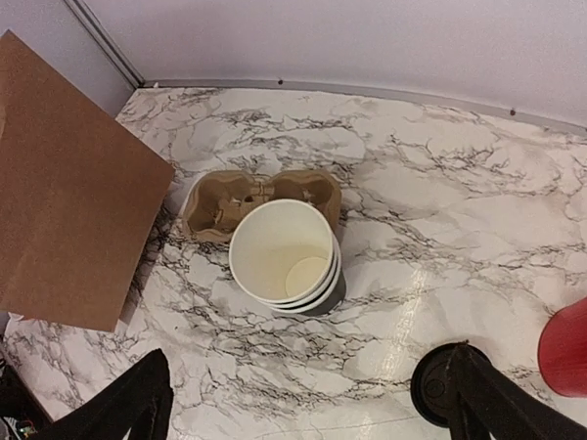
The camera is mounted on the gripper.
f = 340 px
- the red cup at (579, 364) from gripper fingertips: 25.9 centimeters
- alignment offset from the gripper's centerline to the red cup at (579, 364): 22.6 centimeters right and 11.6 centimeters down
